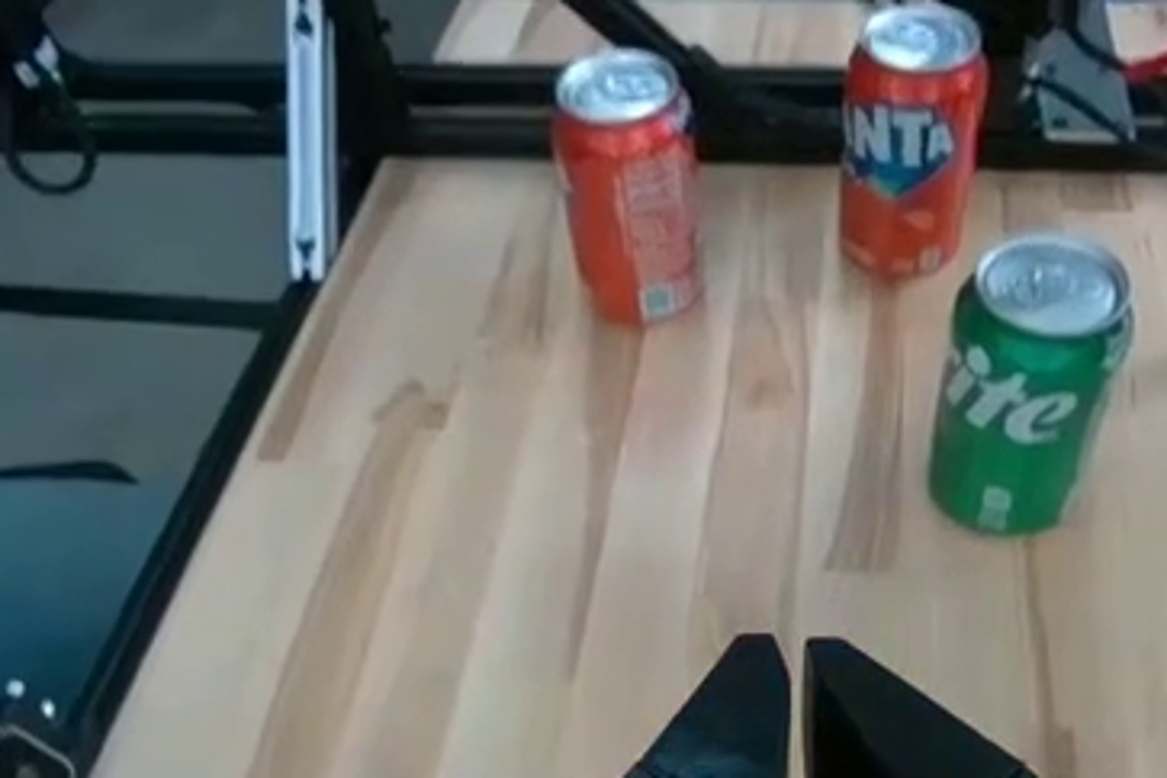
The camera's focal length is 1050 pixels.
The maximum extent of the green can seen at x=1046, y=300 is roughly 12.2 cm.
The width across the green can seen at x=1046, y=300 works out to 5.9 cm.
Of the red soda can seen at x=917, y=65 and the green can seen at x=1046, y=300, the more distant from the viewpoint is the red soda can.
